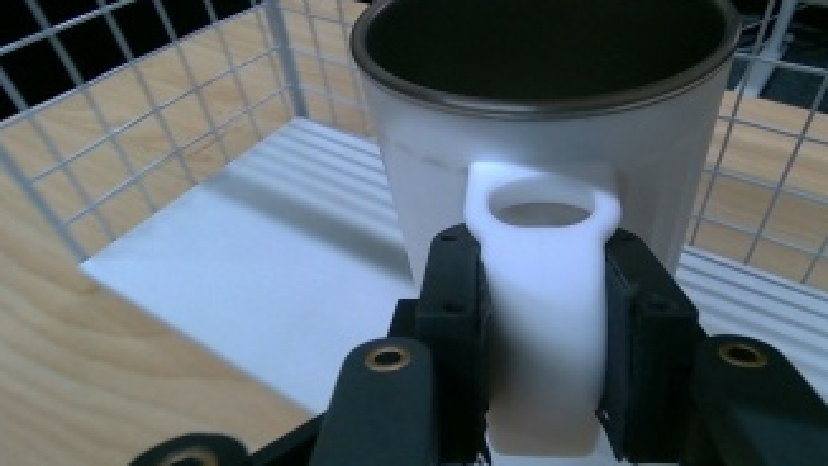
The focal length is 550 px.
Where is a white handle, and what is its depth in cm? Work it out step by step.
Position in the image: (535, 421)
Endpoints: (535, 454), (543, 168)
Apparent size = √((543 - 535)² + (454 - 168)²) = 286 px
True size ≈ 4.8 cm
Depth = focal length × true size / apparent size = 550 × 4.8 / 286 = 9.2 cm
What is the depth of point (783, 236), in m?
0.287
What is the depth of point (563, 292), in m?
0.081
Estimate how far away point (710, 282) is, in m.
0.249
